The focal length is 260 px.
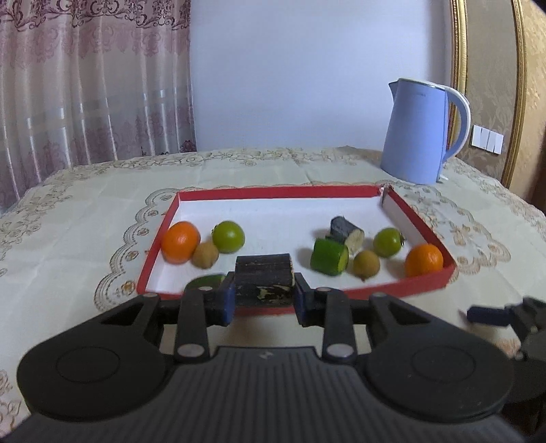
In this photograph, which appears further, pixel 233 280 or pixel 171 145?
pixel 171 145

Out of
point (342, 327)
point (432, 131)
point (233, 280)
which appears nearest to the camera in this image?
point (342, 327)

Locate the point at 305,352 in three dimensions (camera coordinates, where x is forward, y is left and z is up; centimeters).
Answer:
(6.0, -1.0, -3.6)

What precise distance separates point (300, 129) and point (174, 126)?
2.117ft

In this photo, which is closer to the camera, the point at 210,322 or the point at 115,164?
the point at 210,322

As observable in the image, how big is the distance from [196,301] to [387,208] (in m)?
0.352

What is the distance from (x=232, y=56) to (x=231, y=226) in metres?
1.101

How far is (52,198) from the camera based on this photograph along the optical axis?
406mm

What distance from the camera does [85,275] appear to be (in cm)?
23.5

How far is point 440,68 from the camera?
76.0cm

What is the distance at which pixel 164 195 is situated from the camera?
41.5 centimetres

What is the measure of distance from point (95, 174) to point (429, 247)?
0.658 meters

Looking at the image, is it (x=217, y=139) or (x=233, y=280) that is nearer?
(x=233, y=280)

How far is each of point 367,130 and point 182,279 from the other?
1.084 metres

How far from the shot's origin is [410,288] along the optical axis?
212 mm

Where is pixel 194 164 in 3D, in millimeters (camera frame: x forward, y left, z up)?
(548, 163, 117)

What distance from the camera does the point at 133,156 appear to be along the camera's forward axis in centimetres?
93.3

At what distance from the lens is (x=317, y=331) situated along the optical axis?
19.8cm

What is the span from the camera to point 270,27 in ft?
3.032

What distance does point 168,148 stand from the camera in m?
1.203

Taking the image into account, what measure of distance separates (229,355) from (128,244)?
29.0 cm

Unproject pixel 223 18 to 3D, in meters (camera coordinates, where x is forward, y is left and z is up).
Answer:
(0.945, 0.211, 0.955)

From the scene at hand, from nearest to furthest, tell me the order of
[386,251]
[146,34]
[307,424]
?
[307,424], [386,251], [146,34]
